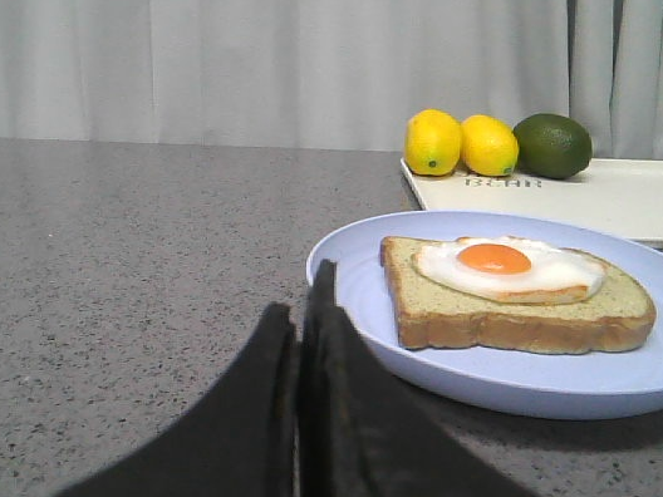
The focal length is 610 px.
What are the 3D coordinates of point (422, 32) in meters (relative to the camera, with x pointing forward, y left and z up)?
(0.727, -0.109, 0.259)

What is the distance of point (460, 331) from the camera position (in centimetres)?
31.9

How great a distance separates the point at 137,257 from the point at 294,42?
1.325 feet

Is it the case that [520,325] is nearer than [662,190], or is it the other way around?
[520,325]

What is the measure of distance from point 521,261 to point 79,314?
0.254 meters

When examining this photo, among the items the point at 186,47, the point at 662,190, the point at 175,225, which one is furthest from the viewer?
the point at 186,47

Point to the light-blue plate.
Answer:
(353, 310)

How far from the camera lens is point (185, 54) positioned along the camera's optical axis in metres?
0.733

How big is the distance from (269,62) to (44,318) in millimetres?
481

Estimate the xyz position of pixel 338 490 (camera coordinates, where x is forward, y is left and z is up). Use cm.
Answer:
(7.1, -0.1, -2.7)

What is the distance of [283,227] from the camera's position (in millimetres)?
502

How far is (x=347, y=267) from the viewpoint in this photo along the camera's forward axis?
0.397m

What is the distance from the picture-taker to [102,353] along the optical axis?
12.48 inches

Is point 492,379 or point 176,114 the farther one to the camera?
point 176,114

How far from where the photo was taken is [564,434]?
273 mm

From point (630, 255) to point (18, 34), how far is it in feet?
2.314

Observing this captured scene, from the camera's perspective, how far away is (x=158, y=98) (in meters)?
0.756

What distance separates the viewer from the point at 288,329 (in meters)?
0.112
